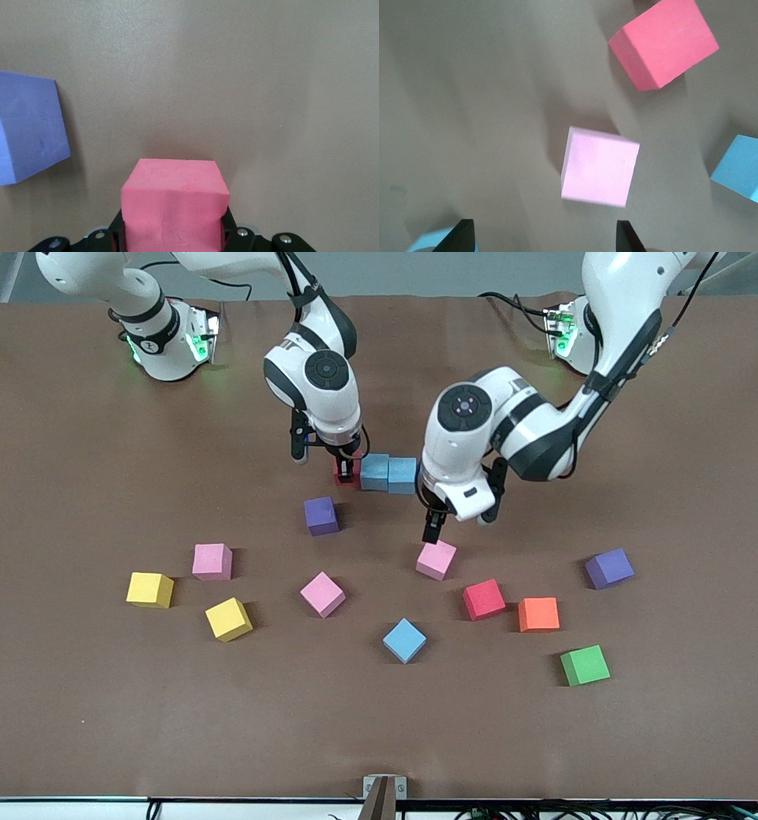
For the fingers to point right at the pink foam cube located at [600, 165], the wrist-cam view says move up.
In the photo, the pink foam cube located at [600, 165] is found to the right of the gripper.
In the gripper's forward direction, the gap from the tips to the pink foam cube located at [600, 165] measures 53 millimeters.
